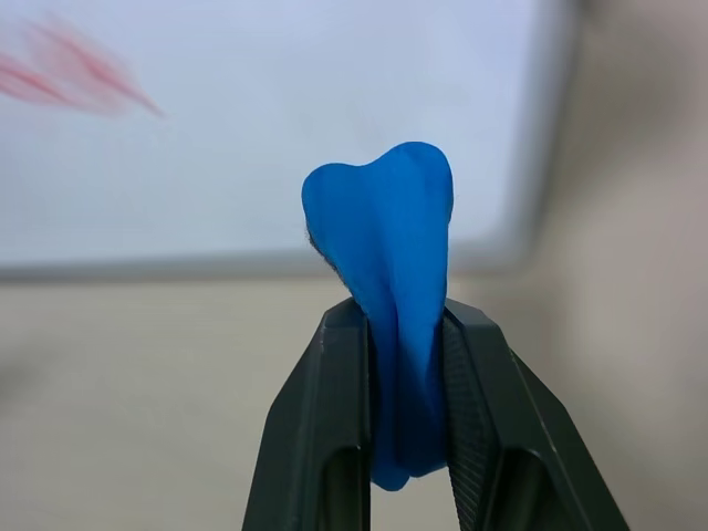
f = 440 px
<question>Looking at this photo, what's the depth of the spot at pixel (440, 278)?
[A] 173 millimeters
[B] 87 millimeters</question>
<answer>[B]</answer>
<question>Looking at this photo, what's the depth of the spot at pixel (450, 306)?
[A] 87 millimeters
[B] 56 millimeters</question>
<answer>[A]</answer>
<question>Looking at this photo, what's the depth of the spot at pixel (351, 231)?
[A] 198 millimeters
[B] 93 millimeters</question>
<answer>[B]</answer>
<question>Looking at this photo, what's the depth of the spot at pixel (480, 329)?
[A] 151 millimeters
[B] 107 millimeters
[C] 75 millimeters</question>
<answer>[C]</answer>
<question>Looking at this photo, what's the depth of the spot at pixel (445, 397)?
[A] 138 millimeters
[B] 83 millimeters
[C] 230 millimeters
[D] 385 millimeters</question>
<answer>[B]</answer>
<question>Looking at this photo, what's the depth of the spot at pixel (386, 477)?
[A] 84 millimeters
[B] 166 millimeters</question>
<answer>[A]</answer>
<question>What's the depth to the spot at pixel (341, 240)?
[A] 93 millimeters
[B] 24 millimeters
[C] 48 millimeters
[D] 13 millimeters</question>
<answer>[A]</answer>
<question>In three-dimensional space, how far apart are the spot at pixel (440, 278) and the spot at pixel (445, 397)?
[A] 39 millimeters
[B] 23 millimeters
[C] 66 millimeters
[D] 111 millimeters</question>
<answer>[B]</answer>
